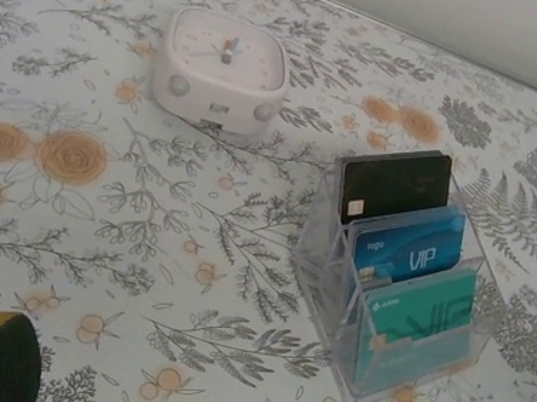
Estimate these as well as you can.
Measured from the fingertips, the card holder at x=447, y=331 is 26 centimeters away.
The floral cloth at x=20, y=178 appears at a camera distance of 32 centimeters.
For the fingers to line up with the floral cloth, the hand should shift 16 centimeters left.
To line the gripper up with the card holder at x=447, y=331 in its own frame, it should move 8 centimeters right and 17 centimeters down.
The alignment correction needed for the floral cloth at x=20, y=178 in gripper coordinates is 16 centimeters left and 9 centimeters down.
